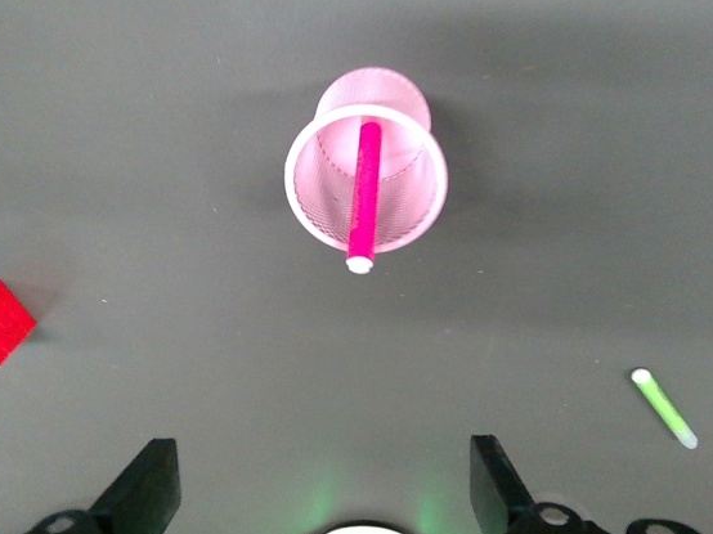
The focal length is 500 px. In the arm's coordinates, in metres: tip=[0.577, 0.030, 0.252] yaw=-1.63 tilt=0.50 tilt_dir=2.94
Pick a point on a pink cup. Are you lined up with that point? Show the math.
Pink cup: pixel (326, 173)
Where the gripper would land: (358, 250)
Gap right in the picture ≈ -0.029 m
Gap up in the picture ≈ 0.011 m
Picture right, in the arm's axes = (cos(yaw), sin(yaw)) = (cos(-1.63), sin(-1.63)) = (-0.059, -0.998)
Picture up, in the arm's axes = (-sin(yaw), cos(yaw)) = (0.998, -0.059)
Move = gap right × picture right + gap up × picture up = -0.029 × (-0.059, -0.998) + 0.011 × (0.998, -0.059) = (0.013, 0.028) m
Goal = tip + move = (0.577, 0.030) + (0.013, 0.028) = (0.590, 0.058) m
Distance to move = √(0.013² + 0.028²) = 0.031 m
Lined up (within 0.02 m)? 0.031 ≥ 0.02, so no
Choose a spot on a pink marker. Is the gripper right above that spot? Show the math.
Pink marker: pixel (367, 182)
Where the gripper would land: (358, 250)
Gap right in the picture ≈ 0.003 m
Gap up in the picture ≈ 0.027 m
Picture right, in the arm's axes = (cos(yaw), sin(yaw)) = (cos(-1.63), sin(-1.63)) = (-0.059, -0.998)
Picture up, in the arm's axes = (-sin(yaw), cos(yaw)) = (0.998, -0.059)
Move = gap right × picture right + gap up × picture up = 0.003 × (-0.059, -0.998) + 0.027 × (0.998, -0.059) = (0.027, -0.005) m
Goal = tip + move = (0.577, 0.030) + (0.027, -0.005) = (0.604, 0.025) m
Distance to move = √(0.027² + (-0.005)²) = 0.027 m
Lined up (within 0.02 m)? 0.027 ≥ 0.02, so no
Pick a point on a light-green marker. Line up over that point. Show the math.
Light-green marker: pixel (641, 377)
Where the gripper would land: (358, 250)
Gap right in the picture ≈ 0.259 m
Gap up in the picture ≈ -0.200 m
Picture right, in the arm's axes = (cos(yaw), sin(yaw)) = (cos(-1.63), sin(-1.63)) = (-0.059, -0.998)
Picture up, in the arm's axes = (-sin(yaw), cos(yaw)) = (0.998, -0.059)
Move = gap right × picture right + gap up × picture up = 0.259 × (-0.059, -0.998) + (-0.200) × (0.998, -0.059) = (-0.215, -0.247) m
Goal = tip + move = (0.577, 0.030) + (-0.215, -0.247) = (0.362, -0.217) m
Distance to move = √((-0.215)² + (-0.247)²) = 0.327 m
Already lined up (within 0.02 m)? 0.327 ≥ 0.02, so no
